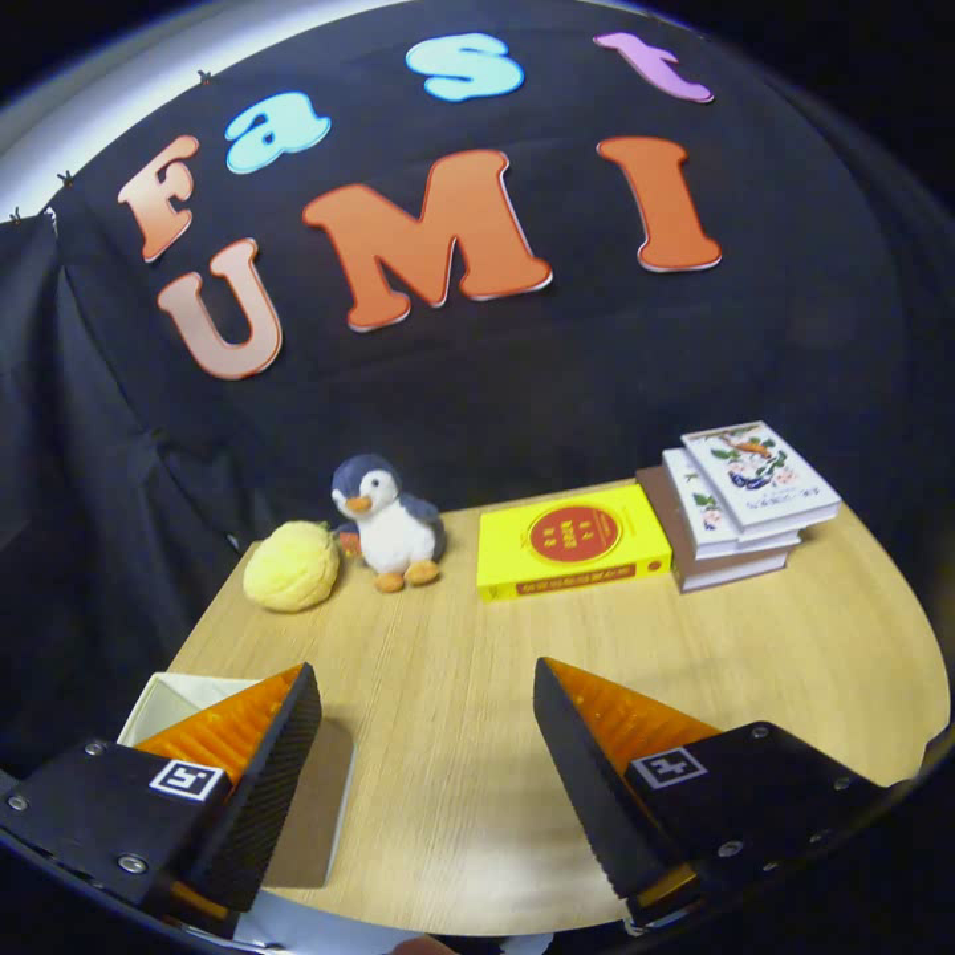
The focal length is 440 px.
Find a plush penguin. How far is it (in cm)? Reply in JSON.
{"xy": [387, 521], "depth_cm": 65.4}
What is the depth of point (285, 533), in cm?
72.6
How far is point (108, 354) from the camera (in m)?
0.93
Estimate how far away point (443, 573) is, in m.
0.67
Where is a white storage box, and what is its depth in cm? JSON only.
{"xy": [178, 697], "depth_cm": 40.0}
